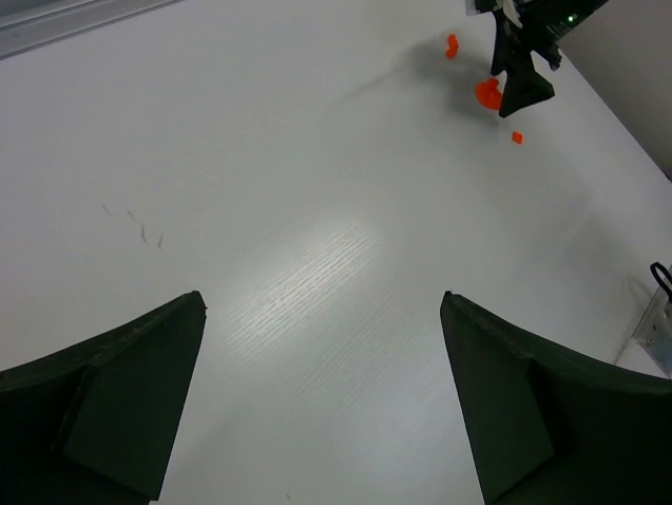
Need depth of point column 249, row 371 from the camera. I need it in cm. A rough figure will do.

38 cm

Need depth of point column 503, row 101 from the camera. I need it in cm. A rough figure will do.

57 cm

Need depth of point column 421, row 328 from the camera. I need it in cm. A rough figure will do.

46 cm

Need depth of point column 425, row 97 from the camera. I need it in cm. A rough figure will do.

57 cm

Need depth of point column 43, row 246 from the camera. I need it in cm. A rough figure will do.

36 cm

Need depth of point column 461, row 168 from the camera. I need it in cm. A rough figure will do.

55 cm

